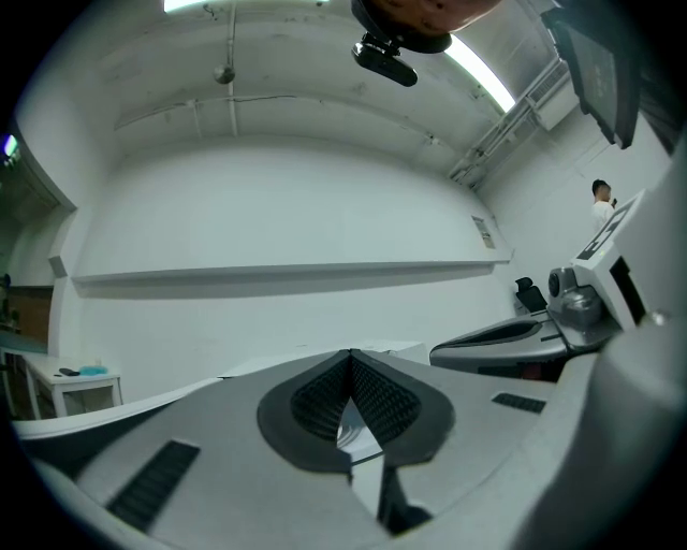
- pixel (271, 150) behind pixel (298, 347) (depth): 0.31 m
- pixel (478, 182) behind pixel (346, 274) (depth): 1.04 m
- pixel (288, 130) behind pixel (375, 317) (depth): 0.22 m
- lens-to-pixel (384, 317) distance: 1.11 m
